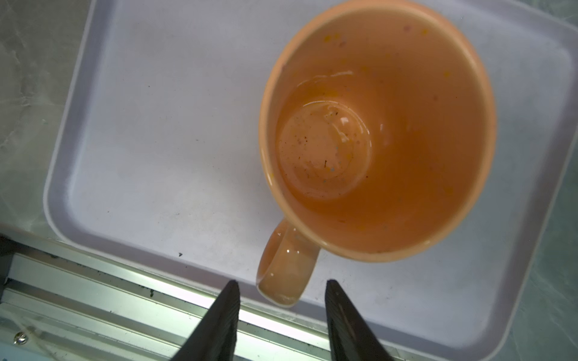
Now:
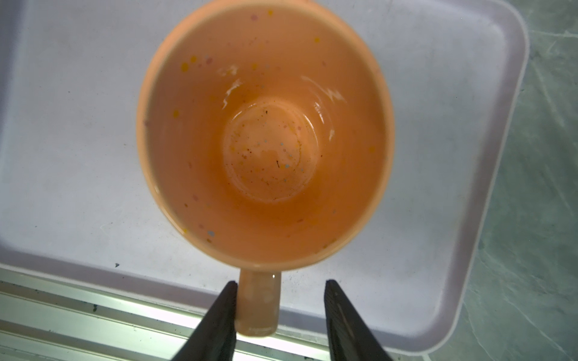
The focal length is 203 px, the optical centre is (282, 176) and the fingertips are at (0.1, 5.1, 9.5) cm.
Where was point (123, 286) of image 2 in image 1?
[186, 276]
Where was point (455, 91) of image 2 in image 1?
[517, 111]
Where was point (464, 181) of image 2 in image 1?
[520, 200]
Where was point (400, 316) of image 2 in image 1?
[447, 326]
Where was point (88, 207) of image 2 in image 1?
[158, 197]
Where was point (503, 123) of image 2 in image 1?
[566, 147]
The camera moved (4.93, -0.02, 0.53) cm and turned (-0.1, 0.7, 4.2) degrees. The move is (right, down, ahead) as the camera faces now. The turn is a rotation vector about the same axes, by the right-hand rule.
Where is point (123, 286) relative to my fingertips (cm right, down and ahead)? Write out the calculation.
In image 1: (186, 276)
Lens distortion: small
Without the rotation = (186, 276) rotated by (0.1, -0.7, -4.2) degrees = (191, 283)
Parallax in x = 191 - 123 = 68 px
Pixels from centre = 191 - 282 = -91 px
Depth = (focal length × move right - pixels from centre × move ahead) / parallax = (203 × 4.93 - (-91) × 0.53) / 68 = (1000.79 - (-48.23)) / 68 = 1049.02 / 68 = 15.4 cm
Right of the camera ≈ -12.1 cm
Down from the camera ≈ 7.9 cm
From the fingertips = (right, down, depth) - fingertips = (-12.1, 7.9, 15.4) - (0.1, 5.1, 9.5) = (-12.2, 2.8, 5.9) cm
Is that point where the fingertips would close? no
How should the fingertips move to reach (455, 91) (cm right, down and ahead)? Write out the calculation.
In image 1: (517, 111)
Lens distortion: small
Without the rotation = (517, 111) rotated by (0.1, -0.7, -4.2) degrees = (506, 95)
Parallax in x = 506 - 455 = 51 px
Pixels from centre = 506 - 282 = 224 px
Depth = (focal length × move right - pixels from centre × move ahead) / parallax = (203 × 4.93 - 224 × 0.53) / 51 = (1000.79 - 118.72) / 51 = 882.07 / 51 = 17.3 cm
Right of the camera ≈ 14.8 cm
Down from the camera ≈ -6.7 cm
From the fingertips = (right, down, depth) - fingertips = (14.8, -6.7, 17.3) - (0.1, 5.1, 9.5) = (14.7, -11.8, 7.8) cm
Is that point where the fingertips would close? no
